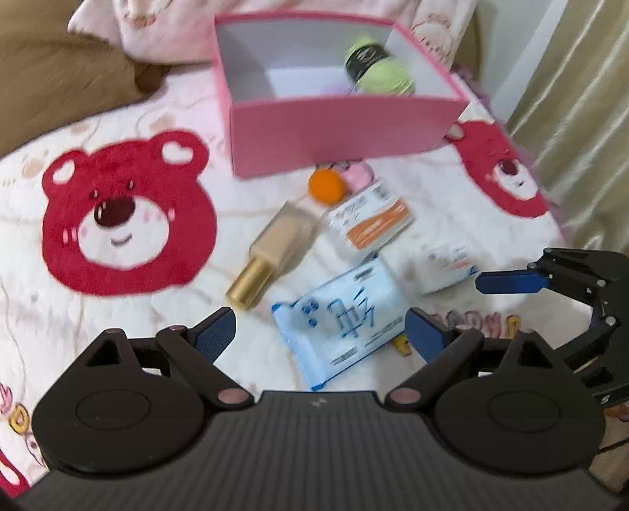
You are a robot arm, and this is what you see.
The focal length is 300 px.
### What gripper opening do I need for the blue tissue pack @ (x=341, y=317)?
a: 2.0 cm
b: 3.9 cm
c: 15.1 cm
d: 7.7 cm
d

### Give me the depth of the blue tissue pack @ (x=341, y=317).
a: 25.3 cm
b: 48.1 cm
a

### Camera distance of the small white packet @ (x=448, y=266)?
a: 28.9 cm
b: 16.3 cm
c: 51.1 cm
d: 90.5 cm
a

